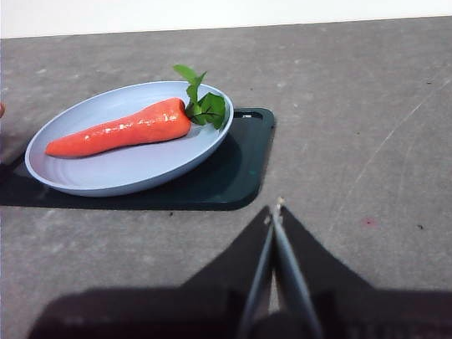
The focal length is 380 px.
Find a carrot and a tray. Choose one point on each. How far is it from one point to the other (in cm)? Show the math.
Carrot: at (160, 122), depth ~ 37.4 cm
Tray: at (226, 182), depth ~ 33.5 cm
Gap across the image ~ 8.9 cm
Depth gap = 37.4 - 33.5 = 3.9 cm
Distance = sqrt(gap across the image**2 + depth gap**2) = sqrt(8.9**2 + 3.9**2) = 9.7 cm
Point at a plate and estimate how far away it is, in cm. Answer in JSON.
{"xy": [136, 168], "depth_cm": 35.9}
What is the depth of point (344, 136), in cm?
39.4
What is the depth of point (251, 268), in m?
0.086
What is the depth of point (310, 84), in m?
0.508
